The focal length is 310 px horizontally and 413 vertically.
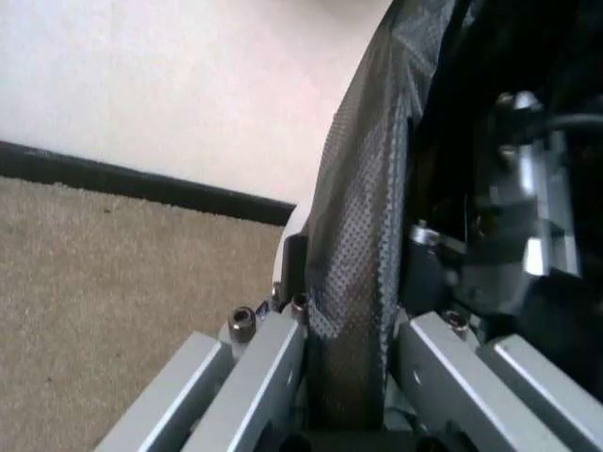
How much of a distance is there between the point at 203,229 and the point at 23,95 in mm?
298

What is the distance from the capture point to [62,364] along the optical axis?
393 mm

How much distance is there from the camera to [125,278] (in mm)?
483

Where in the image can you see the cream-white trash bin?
[291,227]

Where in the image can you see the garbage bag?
(363,255)

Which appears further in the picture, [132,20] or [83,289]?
[83,289]

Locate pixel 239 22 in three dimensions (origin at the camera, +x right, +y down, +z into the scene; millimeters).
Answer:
(-80, -208, 409)

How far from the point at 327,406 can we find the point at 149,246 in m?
0.517

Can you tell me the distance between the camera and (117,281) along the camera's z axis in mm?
476

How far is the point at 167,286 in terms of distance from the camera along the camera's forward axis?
20.00 inches

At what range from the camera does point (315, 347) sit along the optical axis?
8.7 cm

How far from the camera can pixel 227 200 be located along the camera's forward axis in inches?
24.21

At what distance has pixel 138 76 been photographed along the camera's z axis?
1.402ft

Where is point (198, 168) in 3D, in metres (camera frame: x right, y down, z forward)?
(-0.183, -0.081, 0.553)

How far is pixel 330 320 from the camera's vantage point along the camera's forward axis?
0.085 metres

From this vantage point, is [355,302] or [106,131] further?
[106,131]

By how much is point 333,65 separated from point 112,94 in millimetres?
328

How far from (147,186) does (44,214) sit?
0.151 meters

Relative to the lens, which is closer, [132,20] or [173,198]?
[132,20]
